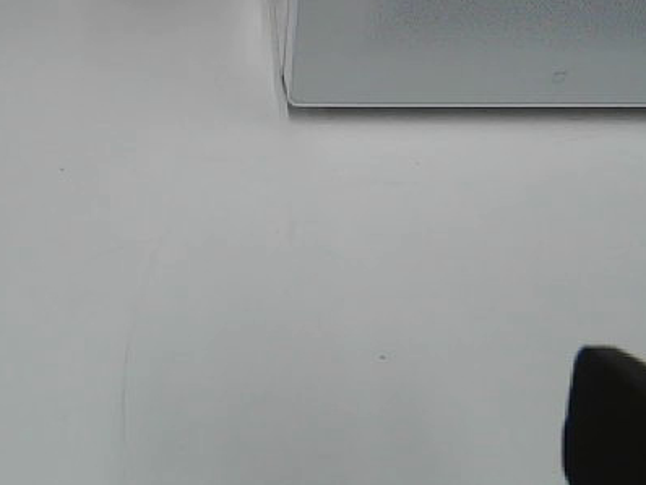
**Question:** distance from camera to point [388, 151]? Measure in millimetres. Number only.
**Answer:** 541

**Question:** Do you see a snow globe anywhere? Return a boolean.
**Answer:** false

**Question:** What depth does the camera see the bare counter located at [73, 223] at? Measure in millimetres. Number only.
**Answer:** 474

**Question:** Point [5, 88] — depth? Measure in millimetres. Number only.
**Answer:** 546

